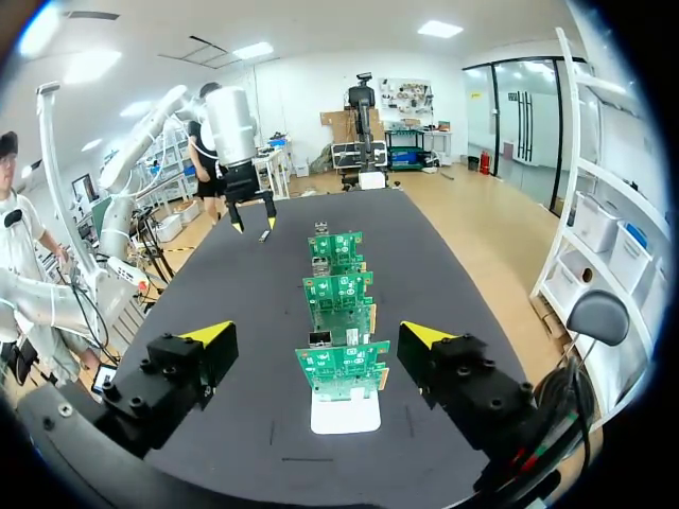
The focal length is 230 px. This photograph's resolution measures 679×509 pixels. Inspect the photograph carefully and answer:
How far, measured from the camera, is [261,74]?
299.3cm

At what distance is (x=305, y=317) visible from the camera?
352mm

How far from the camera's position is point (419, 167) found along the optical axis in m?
3.466

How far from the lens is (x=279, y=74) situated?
3.018m

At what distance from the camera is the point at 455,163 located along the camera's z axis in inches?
152.62

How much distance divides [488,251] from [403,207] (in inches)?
56.43

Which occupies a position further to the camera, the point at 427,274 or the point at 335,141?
the point at 335,141

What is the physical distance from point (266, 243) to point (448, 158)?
4418 mm

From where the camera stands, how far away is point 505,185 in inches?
107.83

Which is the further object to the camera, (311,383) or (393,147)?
(393,147)

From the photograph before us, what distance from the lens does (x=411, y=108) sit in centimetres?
331.8

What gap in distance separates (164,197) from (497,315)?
4.975 meters

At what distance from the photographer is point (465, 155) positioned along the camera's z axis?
12.313 feet

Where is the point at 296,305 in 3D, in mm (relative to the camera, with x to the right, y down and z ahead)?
(-51, 101, 377)

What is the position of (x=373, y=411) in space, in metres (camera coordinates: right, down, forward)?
(0.054, 0.185, 0.198)

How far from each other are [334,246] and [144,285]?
65.9 cm

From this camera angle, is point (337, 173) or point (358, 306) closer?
point (358, 306)
